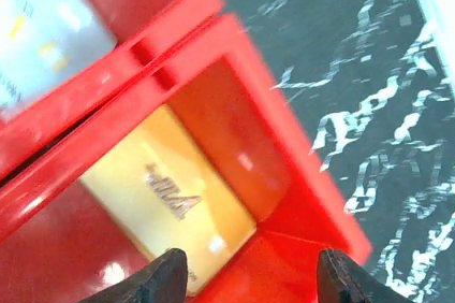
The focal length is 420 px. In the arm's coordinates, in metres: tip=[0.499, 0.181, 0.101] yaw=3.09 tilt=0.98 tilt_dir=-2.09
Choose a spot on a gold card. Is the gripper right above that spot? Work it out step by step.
Gold card: pixel (156, 181)
Spot straight below the gripper: (165, 235)
Offset right in the image ≈ -0.005 m
Offset up in the image ≈ 0.028 m
Image right, in the arm's axes = (cos(yaw), sin(yaw)) = (cos(3.09), sin(3.09)) = (-0.999, 0.052)
Image up, in the arm's axes = (-sin(yaw), cos(yaw)) = (-0.052, -0.999)
Move = offset right × image right + offset up × image up = -0.005 × (-0.999, 0.052) + 0.028 × (-0.052, -0.999) = (0.004, -0.028) m
Goal = tip + move = (0.499, 0.181) + (0.004, -0.028) = (0.503, 0.153) m
Length of the move = √(0.004² + (-0.028)²) = 0.028 m
Lined up (within 0.02 m)? 0.028 ≥ 0.02, so no
